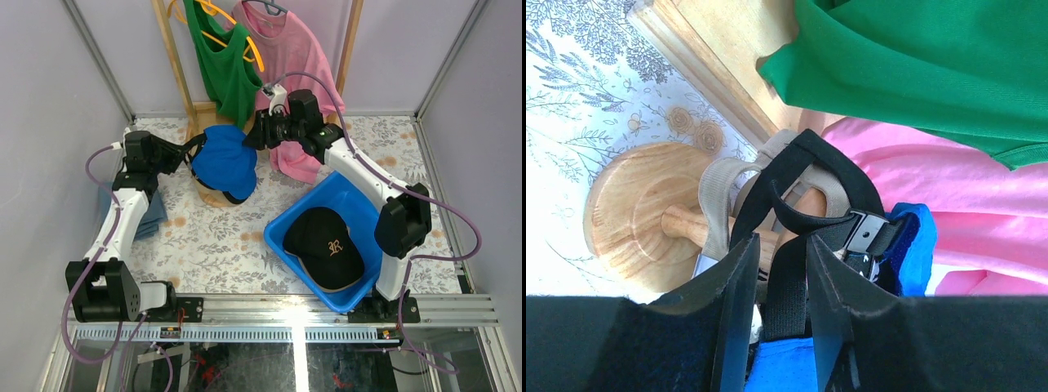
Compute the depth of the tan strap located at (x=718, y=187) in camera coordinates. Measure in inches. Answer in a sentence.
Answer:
Seen from the camera, the tan strap located at (x=718, y=187) lies at a depth of 6 inches.
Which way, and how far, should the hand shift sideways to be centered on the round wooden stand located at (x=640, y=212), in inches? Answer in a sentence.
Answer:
Laterally, the round wooden stand located at (x=640, y=212) lies away from the gripper tips by 5 inches left.
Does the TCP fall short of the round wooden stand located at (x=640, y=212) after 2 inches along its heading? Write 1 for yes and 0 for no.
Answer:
1
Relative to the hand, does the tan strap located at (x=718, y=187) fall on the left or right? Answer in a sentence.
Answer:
Compared with the jaws, the tan strap located at (x=718, y=187) is off to the left.
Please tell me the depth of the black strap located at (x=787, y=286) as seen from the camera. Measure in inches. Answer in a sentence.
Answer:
The camera's distance to the black strap located at (x=787, y=286) comes out to 6 inches.
